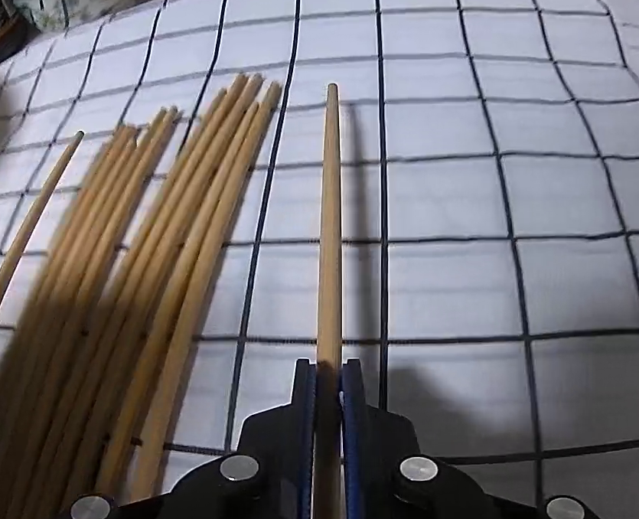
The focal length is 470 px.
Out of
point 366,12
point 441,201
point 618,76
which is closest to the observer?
point 441,201

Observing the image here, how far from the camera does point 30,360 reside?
0.161 meters

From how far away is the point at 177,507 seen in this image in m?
0.061

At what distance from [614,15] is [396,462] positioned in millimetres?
282

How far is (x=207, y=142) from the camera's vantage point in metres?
0.211

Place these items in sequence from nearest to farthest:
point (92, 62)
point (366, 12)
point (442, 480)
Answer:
point (442, 480) → point (366, 12) → point (92, 62)

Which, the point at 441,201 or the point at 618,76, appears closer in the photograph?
the point at 441,201

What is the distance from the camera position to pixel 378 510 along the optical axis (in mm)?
66

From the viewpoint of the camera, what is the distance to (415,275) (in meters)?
0.160

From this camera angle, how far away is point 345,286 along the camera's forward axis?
0.533 ft

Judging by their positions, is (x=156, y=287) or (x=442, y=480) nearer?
(x=442, y=480)

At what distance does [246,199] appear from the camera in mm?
191

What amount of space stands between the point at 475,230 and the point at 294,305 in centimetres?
7.1

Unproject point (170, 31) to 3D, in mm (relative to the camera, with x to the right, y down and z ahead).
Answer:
(-95, -145, 264)

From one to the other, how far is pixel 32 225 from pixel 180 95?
105mm

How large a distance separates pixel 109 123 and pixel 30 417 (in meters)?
0.165

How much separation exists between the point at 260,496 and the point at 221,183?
0.147m

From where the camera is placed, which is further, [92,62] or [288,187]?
[92,62]

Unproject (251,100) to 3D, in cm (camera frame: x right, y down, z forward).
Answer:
(-3.4, -8.0, 22.6)

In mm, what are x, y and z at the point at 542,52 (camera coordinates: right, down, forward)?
(121, -113, 219)

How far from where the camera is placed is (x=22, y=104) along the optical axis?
27.3cm

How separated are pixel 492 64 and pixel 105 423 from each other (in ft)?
0.780

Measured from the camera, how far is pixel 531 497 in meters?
0.114
